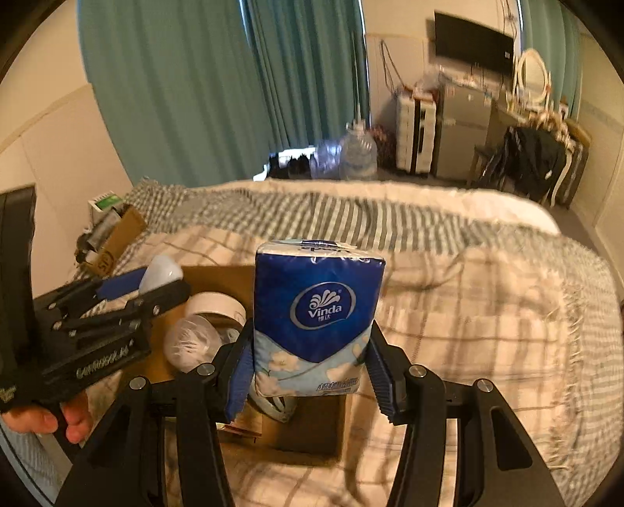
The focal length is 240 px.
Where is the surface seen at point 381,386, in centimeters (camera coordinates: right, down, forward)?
(2.5, 4.5, 7.7)

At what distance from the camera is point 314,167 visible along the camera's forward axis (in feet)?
6.012

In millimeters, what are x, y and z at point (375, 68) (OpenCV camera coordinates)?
(521, -1586, 1455)

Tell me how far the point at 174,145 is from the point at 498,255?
1.316 m

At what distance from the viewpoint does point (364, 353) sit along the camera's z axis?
0.330ft

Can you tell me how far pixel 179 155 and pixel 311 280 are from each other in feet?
4.211

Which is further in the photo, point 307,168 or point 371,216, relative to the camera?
point 307,168

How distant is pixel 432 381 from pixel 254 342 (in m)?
0.070

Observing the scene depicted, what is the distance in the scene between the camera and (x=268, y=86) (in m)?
1.707

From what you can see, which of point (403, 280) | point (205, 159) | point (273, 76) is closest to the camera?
point (403, 280)

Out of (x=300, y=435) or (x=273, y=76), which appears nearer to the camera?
(x=300, y=435)

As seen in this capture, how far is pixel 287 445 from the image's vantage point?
0.673 feet

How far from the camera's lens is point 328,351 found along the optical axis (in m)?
0.096

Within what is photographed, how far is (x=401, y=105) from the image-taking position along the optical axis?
1.316m

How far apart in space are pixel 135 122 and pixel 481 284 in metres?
1.226

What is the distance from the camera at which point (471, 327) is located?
0.801 feet

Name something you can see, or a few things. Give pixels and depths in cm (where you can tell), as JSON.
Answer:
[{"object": "checked blanket", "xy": [468, 296], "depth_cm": 26.2}, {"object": "oval vanity mirror", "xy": [532, 74]}]

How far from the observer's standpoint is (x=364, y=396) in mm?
243
